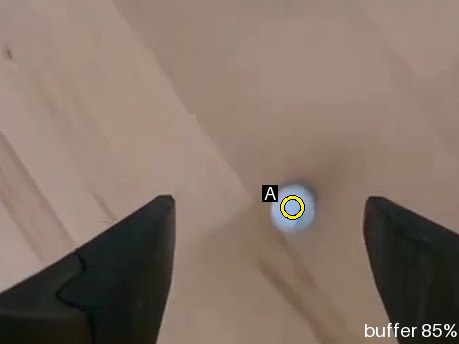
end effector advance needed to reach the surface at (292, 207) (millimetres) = 61
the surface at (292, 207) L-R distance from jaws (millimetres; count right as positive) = 11
